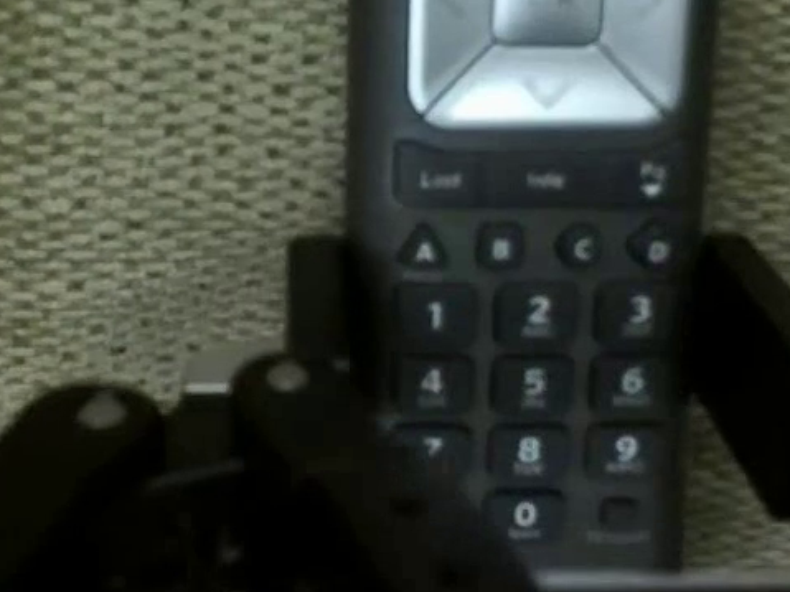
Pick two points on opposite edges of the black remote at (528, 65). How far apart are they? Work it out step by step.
Physical size ≈ 4.3 cm
Edges: (352, 65), (708, 66)
Size in pixels = √((708 − 352)² + (66 − 65)²) = 356 px
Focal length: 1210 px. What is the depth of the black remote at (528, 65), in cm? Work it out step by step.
Distance = focal length × physical size / size in pixels = 1210 × 4.3 / 356 = 14.6 cm
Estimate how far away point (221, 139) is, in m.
0.167
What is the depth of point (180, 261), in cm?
17.1
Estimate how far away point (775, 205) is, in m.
0.174
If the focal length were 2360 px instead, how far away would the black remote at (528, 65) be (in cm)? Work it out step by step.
Distance = focal length × physical size / size in pixels = 2360 × 4.3 / 356 = 28.5 cm
